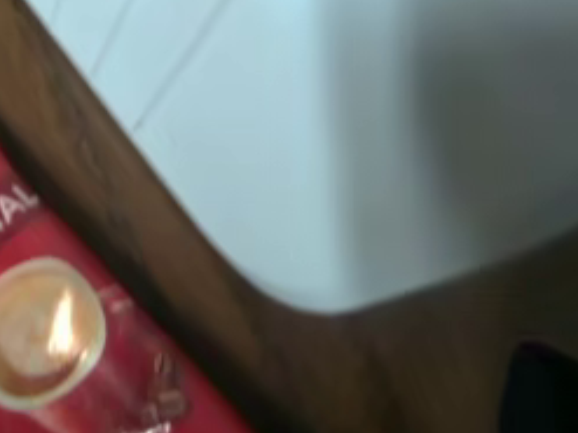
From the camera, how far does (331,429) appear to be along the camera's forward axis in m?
0.113

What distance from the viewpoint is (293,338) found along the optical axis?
114 millimetres

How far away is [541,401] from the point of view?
0.097 meters

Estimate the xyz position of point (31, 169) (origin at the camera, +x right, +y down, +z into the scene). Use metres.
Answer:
(-0.037, -0.007, 0.107)

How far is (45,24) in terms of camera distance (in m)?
0.111

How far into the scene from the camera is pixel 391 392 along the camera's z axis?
11.7cm

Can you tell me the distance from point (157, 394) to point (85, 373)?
0.010m

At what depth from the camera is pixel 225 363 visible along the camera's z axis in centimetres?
11.0

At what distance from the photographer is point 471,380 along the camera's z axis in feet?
0.398

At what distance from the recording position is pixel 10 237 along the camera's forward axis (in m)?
0.100

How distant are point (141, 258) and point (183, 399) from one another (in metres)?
0.020

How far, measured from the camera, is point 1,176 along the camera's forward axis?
101 millimetres

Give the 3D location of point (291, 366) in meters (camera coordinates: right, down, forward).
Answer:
(0.000, 0.021, 0.113)

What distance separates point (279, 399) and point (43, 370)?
0.110ft

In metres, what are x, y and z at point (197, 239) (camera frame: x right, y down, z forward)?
(-0.014, 0.003, 0.112)
